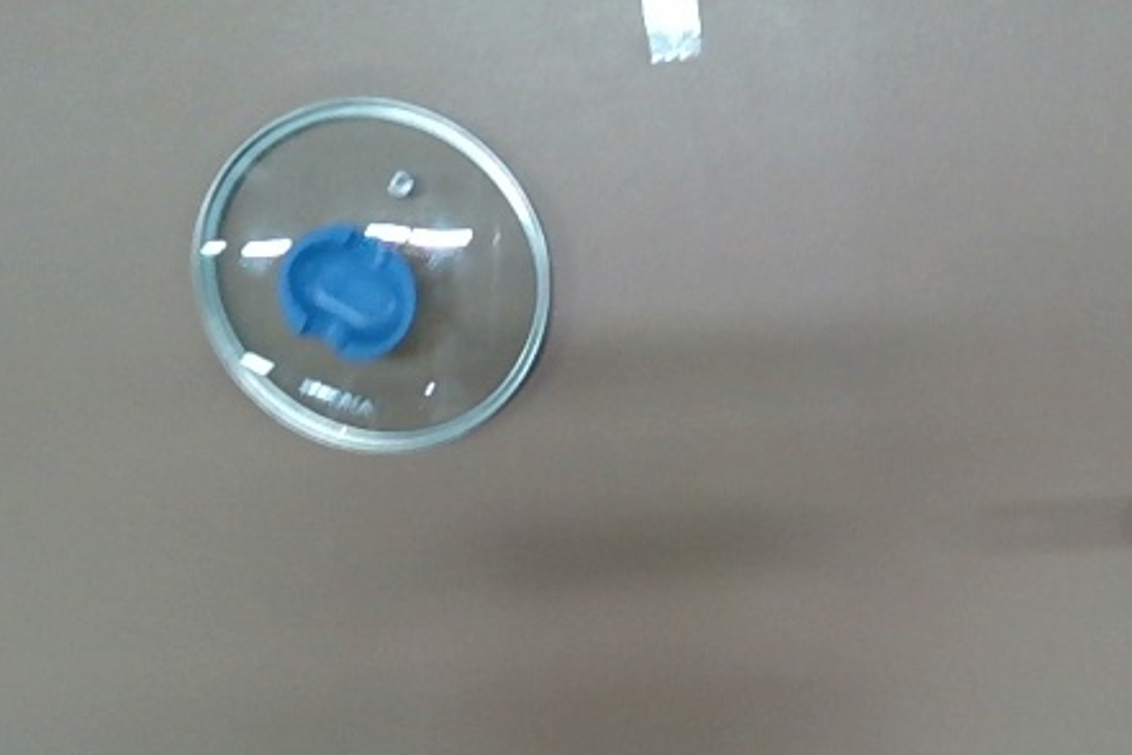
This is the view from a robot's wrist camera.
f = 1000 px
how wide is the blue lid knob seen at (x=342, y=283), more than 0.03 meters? yes
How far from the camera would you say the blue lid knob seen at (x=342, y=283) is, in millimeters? 459
